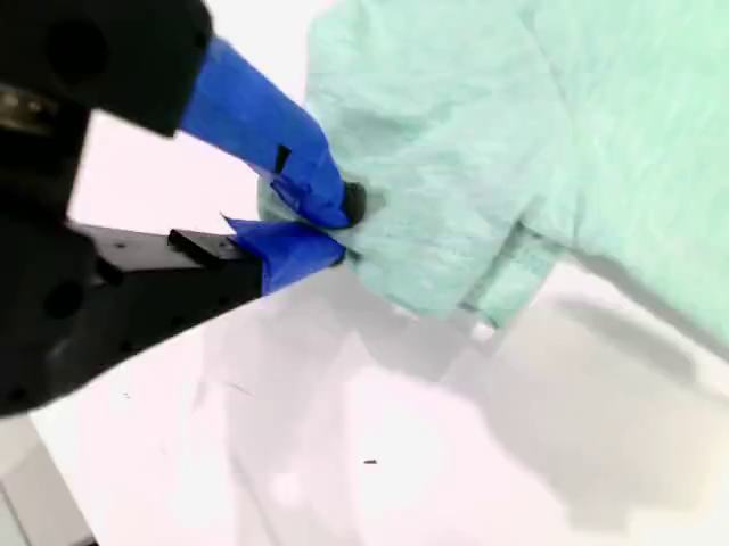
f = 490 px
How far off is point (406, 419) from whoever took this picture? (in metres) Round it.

0.13 metres

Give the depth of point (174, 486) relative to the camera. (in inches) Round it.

7 inches

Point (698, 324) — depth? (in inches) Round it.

4 inches

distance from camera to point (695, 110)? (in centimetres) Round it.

9 centimetres

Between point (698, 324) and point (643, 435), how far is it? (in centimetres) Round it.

3 centimetres

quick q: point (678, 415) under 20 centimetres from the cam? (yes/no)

yes

